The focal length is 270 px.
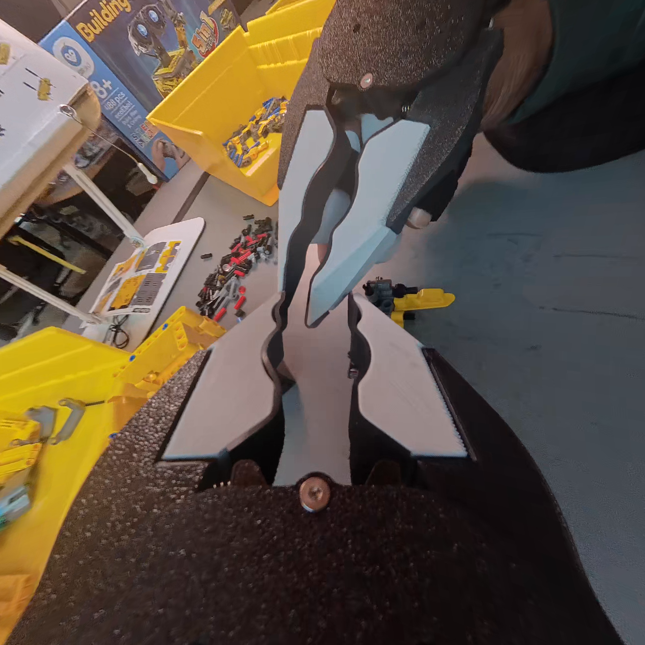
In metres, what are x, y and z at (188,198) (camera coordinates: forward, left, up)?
(0.475, 0.236, 0.218)

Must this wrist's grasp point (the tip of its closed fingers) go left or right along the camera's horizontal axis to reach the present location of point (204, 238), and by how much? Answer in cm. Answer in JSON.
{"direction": "left", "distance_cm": 16.6}

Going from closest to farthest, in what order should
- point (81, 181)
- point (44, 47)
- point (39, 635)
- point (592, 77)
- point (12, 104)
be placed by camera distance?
point (39, 635) < point (592, 77) < point (12, 104) < point (81, 181) < point (44, 47)

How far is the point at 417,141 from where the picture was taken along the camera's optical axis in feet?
0.356

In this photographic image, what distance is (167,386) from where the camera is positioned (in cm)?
8.0

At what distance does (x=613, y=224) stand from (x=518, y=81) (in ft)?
0.321

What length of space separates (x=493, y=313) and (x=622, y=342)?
5.6cm

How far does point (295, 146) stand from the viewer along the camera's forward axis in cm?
14.1

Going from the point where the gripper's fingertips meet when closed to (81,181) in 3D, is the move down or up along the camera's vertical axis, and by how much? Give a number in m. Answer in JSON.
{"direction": "up", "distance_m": 0.161}

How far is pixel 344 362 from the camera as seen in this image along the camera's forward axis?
0.196 meters

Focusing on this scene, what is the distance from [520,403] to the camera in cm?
14.0

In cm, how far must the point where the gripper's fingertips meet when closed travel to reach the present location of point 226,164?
23.4

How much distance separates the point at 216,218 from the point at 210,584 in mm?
418

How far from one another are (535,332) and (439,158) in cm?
11.1

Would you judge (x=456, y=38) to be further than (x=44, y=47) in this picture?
No

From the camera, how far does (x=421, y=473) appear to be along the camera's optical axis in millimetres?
62

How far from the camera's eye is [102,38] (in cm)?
42.0

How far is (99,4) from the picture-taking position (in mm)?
403

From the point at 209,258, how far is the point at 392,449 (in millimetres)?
344

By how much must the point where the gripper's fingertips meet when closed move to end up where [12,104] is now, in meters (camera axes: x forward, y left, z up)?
(0.113, 0.304, 0.199)

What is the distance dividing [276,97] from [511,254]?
0.509m

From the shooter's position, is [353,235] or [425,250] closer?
[353,235]

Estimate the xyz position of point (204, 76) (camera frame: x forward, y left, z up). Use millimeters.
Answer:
(436, 191, 396)

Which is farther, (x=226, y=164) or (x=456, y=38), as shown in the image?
(x=226, y=164)

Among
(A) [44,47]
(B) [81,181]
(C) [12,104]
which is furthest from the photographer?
(A) [44,47]

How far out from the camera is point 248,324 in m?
0.107

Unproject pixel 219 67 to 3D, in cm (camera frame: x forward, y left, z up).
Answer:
(44.0, 16.8, 41.5)
